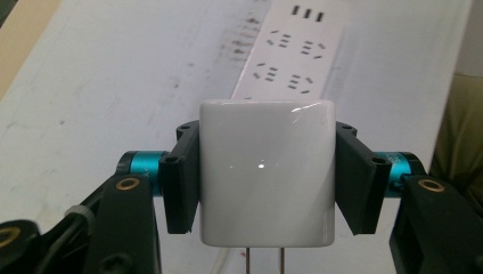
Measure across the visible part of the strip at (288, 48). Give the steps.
Physical size ≈ 8.5 cm
Edges: (256, 37), (330, 64)
Size in pixels = √((330 - 256)² + (64 - 37)²) = 79 px
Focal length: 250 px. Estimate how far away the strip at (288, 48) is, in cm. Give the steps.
Depth = focal length × physical size / size in pixels = 250 × 8.5 / 79 = 26.9 cm
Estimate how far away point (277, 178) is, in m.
0.09
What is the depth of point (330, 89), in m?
0.28
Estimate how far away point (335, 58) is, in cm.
29.0
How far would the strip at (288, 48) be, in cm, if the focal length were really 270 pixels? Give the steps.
Depth = focal length × physical size / size in pixels = 270 × 8.5 / 79 = 29.1 cm
